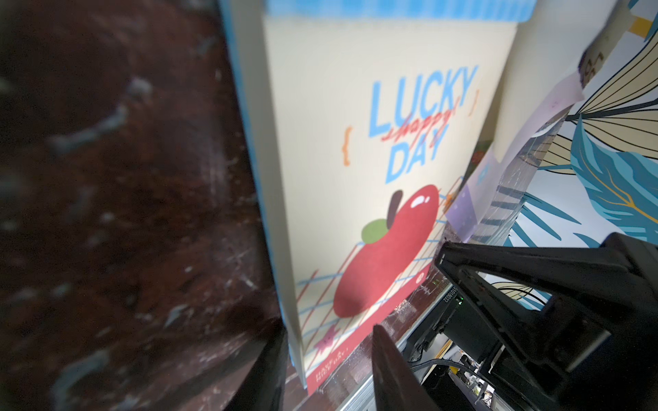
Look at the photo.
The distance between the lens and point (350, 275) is 3.1 inches.
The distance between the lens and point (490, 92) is 3.2 inches.
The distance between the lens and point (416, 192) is 3.2 inches.
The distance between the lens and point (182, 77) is 1.6 inches.
